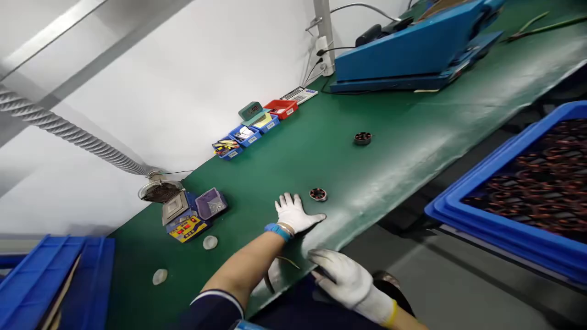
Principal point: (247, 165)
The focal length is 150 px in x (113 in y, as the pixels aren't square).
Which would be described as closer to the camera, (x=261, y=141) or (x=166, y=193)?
(x=166, y=193)

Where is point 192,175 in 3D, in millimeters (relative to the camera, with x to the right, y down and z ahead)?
(-340, 84, 894)

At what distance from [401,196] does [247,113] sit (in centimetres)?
78.3

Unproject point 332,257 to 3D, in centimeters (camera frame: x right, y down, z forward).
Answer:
(18.3, 26.4, 31.3)

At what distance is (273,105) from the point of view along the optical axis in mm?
899

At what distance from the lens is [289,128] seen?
77.5 centimetres

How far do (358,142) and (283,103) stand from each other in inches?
22.76

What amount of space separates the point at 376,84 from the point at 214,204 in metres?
0.95

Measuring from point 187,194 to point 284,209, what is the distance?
453 millimetres

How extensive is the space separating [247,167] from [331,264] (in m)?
0.55

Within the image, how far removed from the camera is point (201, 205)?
2.108ft

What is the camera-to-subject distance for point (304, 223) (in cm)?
39.1

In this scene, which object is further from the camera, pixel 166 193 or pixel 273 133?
pixel 273 133

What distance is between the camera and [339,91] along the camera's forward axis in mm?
698

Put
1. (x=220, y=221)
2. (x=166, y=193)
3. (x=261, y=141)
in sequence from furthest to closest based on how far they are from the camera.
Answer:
(x=261, y=141)
(x=166, y=193)
(x=220, y=221)

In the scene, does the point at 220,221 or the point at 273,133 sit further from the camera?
the point at 273,133

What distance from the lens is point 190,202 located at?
2.049ft

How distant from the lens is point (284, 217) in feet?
1.43

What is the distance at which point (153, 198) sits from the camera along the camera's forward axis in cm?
64.8

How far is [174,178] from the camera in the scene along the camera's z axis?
94.2 centimetres

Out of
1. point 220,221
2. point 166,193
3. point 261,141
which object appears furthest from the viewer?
point 261,141

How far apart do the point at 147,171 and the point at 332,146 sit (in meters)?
0.94

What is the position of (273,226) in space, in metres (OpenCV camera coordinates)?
(0.065, 0.212, 0.380)
